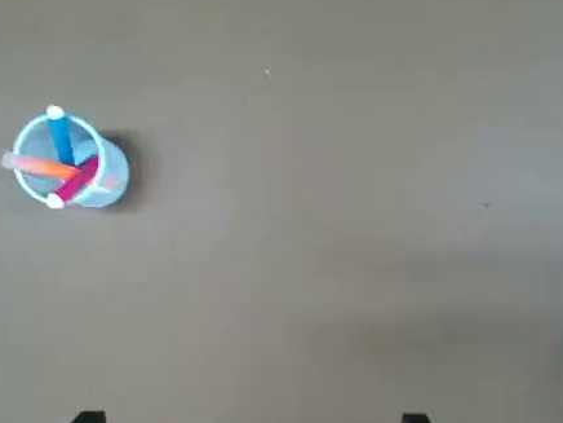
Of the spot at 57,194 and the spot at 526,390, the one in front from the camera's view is the spot at 57,194.
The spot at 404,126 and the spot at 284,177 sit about 154 mm from each other.
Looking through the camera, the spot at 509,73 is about 605 mm away.
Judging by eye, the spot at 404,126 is 602 mm from the camera.
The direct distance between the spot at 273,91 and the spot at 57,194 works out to 267 mm.
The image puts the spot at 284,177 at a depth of 600 mm.
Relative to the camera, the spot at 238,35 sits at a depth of 605 mm.
